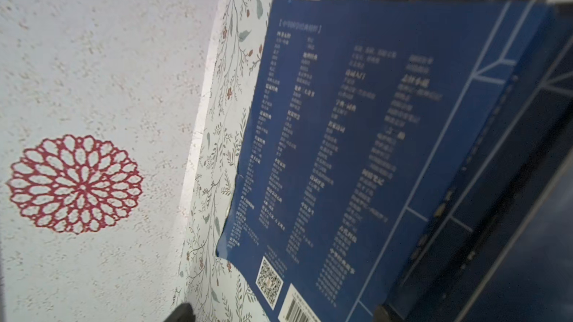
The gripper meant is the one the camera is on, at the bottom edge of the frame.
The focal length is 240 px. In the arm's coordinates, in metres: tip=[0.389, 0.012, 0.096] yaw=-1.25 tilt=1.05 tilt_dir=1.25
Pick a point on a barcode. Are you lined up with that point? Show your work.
Barcode: at (302, 321)
Where the gripper would land if lowered straight down: (355, 296)
Gap right in the picture ≈ -0.038 m
Gap up in the picture ≈ -0.024 m
Picture right, in the arm's axes = (cos(yaw), sin(yaw)) = (cos(-1.25), sin(-1.25)) = (0.315, -0.949)
Picture up, in the arm's axes = (-sin(yaw), cos(yaw)) = (0.949, 0.315)
Move = gap right * picture right + gap up * picture up = -0.038 * (0.315, -0.949) + (-0.024) * (0.949, 0.315) = (-0.035, 0.029) m
Target = tip + move = (0.389, 0.012) + (-0.035, 0.029) = (0.354, 0.041) m
Distance to move = sqrt((-0.035)^2 + 0.029^2) = 0.045 m
Lined up (within 0.02 m)? 0.045 >= 0.02, so no
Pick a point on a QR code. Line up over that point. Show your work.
QR code: at (269, 282)
Where the gripper would land if lowered straight down: (355, 296)
Gap right in the picture ≈ -0.070 m
Gap up in the picture ≈ -0.011 m, after correcting for the viewing angle (in raw pixels, the point is above the landing spot)
Picture right, in the arm's axes = (cos(yaw), sin(yaw)) = (cos(-1.25), sin(-1.25)) = (0.315, -0.949)
Picture up, in the arm's axes = (-sin(yaw), cos(yaw)) = (0.949, 0.315)
Move = gap right * picture right + gap up * picture up = -0.070 * (0.315, -0.949) + (-0.011) * (0.949, 0.315) = (-0.032, 0.063) m
Target = tip + move = (0.389, 0.012) + (-0.032, 0.063) = (0.357, 0.075) m
Distance to move = sqrt((-0.032)^2 + 0.063^2) = 0.071 m
Already lined up (within 0.02 m)? 0.071 >= 0.02, so no
